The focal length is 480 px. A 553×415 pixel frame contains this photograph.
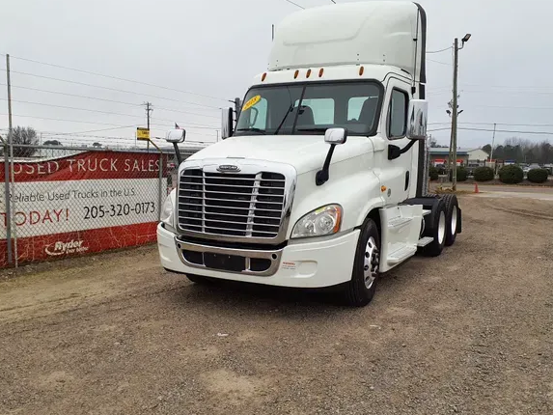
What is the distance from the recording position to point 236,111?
7.21 meters

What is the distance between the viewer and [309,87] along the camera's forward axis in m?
6.35

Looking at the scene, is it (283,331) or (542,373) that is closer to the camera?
(542,373)

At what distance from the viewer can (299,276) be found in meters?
4.79

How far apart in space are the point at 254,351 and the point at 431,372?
1.47m

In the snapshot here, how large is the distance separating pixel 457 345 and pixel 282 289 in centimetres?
205

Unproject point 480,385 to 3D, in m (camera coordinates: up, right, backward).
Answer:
(-1.33, 1.52, -3.58)

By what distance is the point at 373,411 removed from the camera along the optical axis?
321 centimetres

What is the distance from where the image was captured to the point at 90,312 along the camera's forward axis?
5.29 meters

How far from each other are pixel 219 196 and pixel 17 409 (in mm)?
2567

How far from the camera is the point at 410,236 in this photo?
6911mm

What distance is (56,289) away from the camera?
6.30 meters

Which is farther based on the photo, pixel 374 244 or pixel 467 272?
pixel 467 272

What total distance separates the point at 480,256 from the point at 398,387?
5780 mm

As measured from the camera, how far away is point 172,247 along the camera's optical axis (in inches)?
213

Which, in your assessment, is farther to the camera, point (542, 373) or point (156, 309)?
point (156, 309)

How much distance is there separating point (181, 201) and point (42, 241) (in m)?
3.52

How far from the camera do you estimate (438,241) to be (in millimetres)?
8689

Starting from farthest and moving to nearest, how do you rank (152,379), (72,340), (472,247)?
(472,247) → (72,340) → (152,379)

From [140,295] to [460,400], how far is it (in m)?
3.92

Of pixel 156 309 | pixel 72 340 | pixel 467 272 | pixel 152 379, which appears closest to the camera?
pixel 152 379

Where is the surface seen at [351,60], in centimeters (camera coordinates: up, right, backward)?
(205, 105, -671)

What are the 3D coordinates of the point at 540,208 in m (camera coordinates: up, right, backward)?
(-0.05, 9.74, -17.69)
